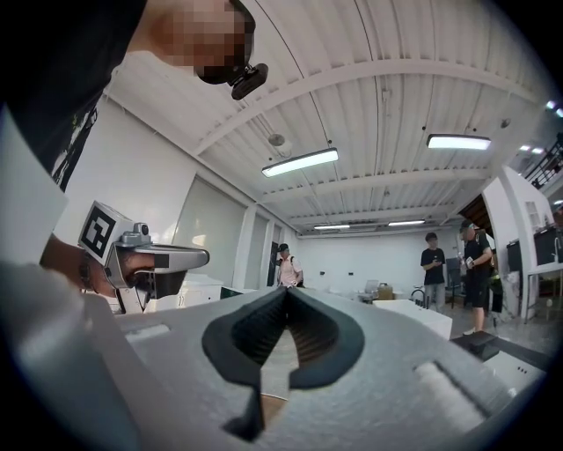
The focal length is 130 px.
Estimate depth: the surface at column 328, row 128.
Answer: 1.6 meters
Distance, the surface at column 368, row 205 to the surface at column 234, row 251?
Answer: 3.9 meters
Is the surface at column 368, row 205 farther from the camera than the surface at column 292, row 148? Reply YES or NO.
Answer: YES
The surface at column 269, row 135 and the surface at column 328, row 128: distance?
Answer: 0.9 meters
Distance, the surface at column 269, row 220 to the surface at column 292, row 148?
Answer: 2.8 meters
